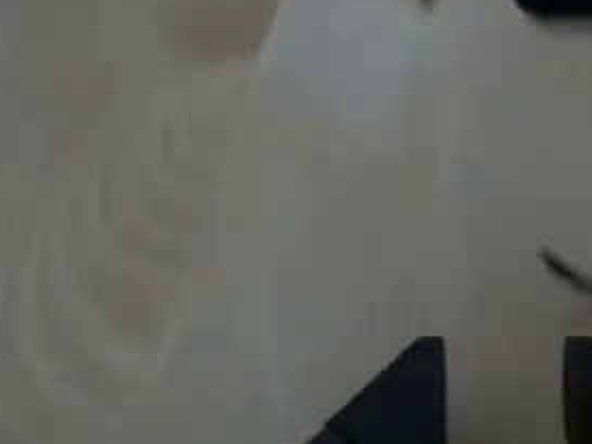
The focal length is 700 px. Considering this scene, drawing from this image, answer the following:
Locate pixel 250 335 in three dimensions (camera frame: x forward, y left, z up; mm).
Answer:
(121, 7, -19)

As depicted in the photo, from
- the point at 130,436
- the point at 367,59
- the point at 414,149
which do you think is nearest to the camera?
the point at 130,436

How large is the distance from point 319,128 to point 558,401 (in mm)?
77

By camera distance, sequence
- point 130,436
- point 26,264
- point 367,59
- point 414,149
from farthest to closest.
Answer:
point 367,59
point 414,149
point 26,264
point 130,436

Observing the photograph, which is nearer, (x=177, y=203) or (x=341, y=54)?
(x=177, y=203)

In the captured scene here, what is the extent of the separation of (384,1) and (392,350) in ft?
0.361

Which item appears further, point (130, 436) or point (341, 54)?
point (341, 54)

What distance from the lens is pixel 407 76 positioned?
0.171 m

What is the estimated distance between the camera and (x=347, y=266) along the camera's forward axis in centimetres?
13.1

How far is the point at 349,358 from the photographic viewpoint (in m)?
0.118

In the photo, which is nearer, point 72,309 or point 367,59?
point 72,309

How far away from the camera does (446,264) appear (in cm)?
13.3

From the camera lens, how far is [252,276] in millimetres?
129

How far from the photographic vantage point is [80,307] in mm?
124

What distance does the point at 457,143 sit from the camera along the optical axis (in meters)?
0.156

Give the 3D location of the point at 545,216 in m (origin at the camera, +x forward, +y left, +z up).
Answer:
(0.142, -0.053, 0.001)

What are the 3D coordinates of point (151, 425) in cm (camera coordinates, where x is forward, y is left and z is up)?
(11.0, 2.1, -3.0)

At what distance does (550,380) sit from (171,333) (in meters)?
0.065

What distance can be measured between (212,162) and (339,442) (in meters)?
0.088

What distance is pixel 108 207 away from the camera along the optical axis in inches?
5.46

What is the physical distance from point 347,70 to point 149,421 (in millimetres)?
96

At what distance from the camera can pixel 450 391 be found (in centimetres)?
11.5
